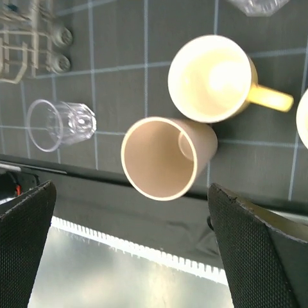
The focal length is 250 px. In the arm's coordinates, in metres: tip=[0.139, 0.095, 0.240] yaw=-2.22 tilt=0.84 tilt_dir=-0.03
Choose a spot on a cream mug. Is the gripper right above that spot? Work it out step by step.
Cream mug: pixel (212, 77)
Spot straight below the gripper: (195, 152)
Error right in the picture ~ -0.024 m, ignoring height (the point only appears right of the landing spot because of the viewpoint)
Error up in the picture ~ 0.077 m
Picture right, in the arm's axes = (cos(yaw), sin(yaw)) = (cos(-2.22), sin(-2.22)) = (-0.605, -0.797)
Picture up, in the arm's axes = (-sin(yaw), cos(yaw)) = (0.797, -0.605)
Move = error right * picture right + error up * picture up = -0.024 * (-0.605, -0.797) + 0.077 * (0.797, -0.605) = (0.076, -0.027) m
Goal = tip + move = (0.139, 0.095) + (0.076, -0.027) = (0.215, 0.068) m
Length of the move = sqrt(0.076**2 + (-0.027)**2) = 0.081 m
Lined up (within 0.02 m)? 0.081 >= 0.02, so no
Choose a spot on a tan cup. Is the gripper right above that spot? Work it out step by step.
Tan cup: pixel (164, 157)
Spot straight below the gripper: (195, 152)
Error right in the picture ~ -0.066 m
Error up in the picture ~ -0.027 m
Picture right, in the arm's axes = (cos(yaw), sin(yaw)) = (cos(-2.22), sin(-2.22)) = (-0.605, -0.797)
Picture up, in the arm's axes = (-sin(yaw), cos(yaw)) = (0.797, -0.605)
Move = error right * picture right + error up * picture up = -0.066 * (-0.605, -0.797) + (-0.027) * (0.797, -0.605) = (0.018, 0.069) m
Goal = tip + move = (0.139, 0.095) + (0.018, 0.069) = (0.157, 0.164) m
Length of the move = sqrt(0.018**2 + 0.069**2) = 0.071 m
Lined up (within 0.02 m)? 0.071 >= 0.02, so no
